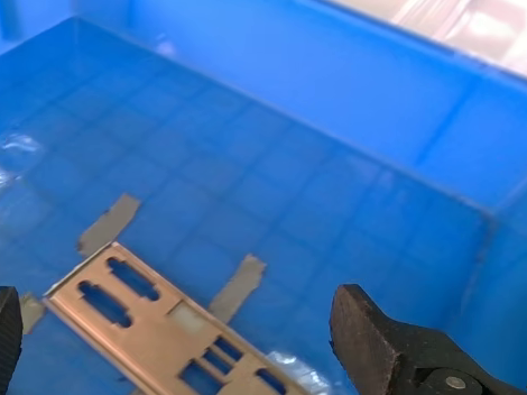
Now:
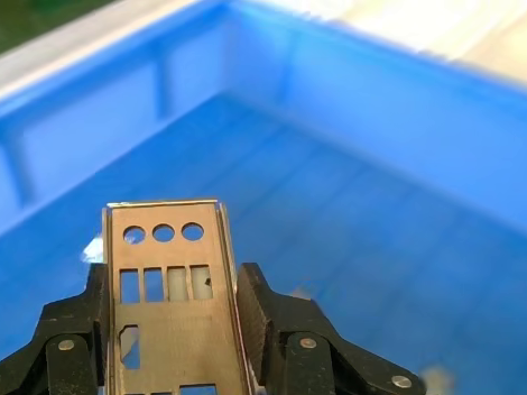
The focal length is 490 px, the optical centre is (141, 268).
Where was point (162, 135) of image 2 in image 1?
[7, 56]
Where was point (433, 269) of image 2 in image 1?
[260, 173]
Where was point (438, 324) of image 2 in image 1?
[261, 219]
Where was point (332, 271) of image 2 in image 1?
[167, 177]
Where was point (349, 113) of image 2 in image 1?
[188, 32]
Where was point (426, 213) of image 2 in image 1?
[258, 125]
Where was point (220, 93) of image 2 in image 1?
[71, 18]
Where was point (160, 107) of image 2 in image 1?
[3, 26]
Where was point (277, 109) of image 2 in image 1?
[125, 32]
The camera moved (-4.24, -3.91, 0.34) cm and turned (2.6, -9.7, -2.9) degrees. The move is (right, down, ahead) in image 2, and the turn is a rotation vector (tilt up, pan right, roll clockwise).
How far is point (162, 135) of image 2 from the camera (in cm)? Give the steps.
Same point in image 1: (7, 56)
Lens distortion: small
Without the rotation = (7, 56) rotated by (-2.6, 9.7, 2.9) degrees = (104, 83)
Disparity in x = 104 − 162 = -58 px
Pixels from centre = 104 − 141 = -37 px
Depth = (focal length × move right − pixels from centre × move ahead) ÷ disparity = (490 × (-4.24) − (-37) × 0.34) ÷ (-58) = (-2077.6 − (-12.58)) ÷ (-58) = -2065.02 ÷ (-58) = 35.6 cm
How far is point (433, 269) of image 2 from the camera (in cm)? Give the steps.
Same point in image 1: (260, 173)
Lens distortion: small
Without the rotation = (260, 173) rotated by (-2.6, 9.7, 2.9) degrees = (356, 200)
Disparity in x = 356 − 433 = -77 px
Pixels from centre = 356 − 141 = 215 px
Depth = (focal length × move right − pixels from centre × move ahead) ÷ disparity = (490 × (-4.24) − 215 × 0.34) ÷ (-77) = (-2077.6 − 73.1) ÷ (-77) = -2150.7 ÷ (-77) = 27.9 cm
